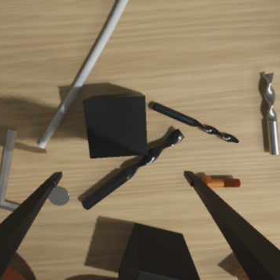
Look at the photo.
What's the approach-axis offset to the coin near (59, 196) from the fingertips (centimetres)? 3.2 cm
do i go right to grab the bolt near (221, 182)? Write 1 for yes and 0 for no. 1
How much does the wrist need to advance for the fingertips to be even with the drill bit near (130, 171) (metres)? 0.026 m
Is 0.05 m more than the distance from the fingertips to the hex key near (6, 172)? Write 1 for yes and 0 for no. 0
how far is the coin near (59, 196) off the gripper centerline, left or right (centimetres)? Left 6.1 cm
